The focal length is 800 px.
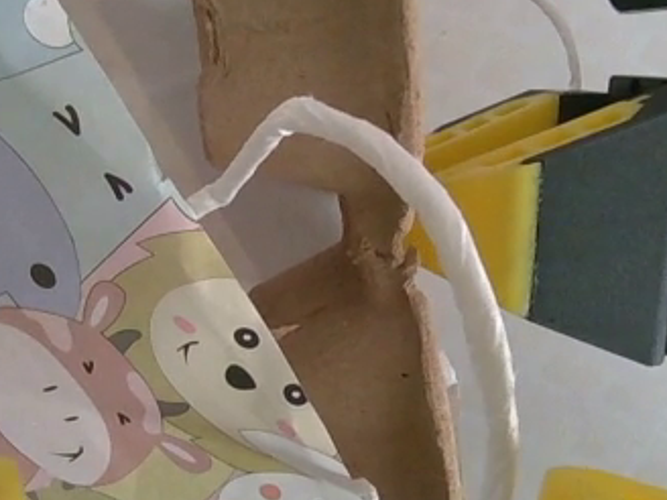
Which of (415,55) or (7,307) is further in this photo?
(7,307)

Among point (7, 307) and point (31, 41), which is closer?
point (31, 41)

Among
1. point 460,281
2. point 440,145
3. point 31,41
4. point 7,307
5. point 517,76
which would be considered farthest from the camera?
point 517,76

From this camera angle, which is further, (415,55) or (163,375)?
(163,375)

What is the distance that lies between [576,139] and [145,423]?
11.7 centimetres

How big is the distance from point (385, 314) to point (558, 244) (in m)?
0.041

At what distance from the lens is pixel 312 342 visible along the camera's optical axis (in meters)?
0.193

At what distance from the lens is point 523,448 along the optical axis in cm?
66.2

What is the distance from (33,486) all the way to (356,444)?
82 millimetres

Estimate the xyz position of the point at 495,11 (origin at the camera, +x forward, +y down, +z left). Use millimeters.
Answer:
(611, -180, -121)

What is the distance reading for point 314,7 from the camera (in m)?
0.155

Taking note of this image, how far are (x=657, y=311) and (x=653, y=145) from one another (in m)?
0.037

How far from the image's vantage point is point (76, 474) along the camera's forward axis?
0.628 feet

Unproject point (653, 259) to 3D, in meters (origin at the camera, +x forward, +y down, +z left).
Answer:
(0.179, 0.002, -0.070)

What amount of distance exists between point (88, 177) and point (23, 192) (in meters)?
0.015

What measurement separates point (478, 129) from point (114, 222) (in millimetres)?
113

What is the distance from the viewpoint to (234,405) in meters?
0.176

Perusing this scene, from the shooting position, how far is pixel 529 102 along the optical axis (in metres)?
0.234

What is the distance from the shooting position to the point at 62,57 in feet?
0.464

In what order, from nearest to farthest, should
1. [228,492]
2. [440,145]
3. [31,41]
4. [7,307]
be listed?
[31,41] < [7,307] < [228,492] < [440,145]

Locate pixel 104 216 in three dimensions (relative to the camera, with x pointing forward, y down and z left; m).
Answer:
(0.155, -0.007, 0.045)

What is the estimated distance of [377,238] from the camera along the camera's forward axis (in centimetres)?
18.3

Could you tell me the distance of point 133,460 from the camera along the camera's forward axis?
7.40 inches
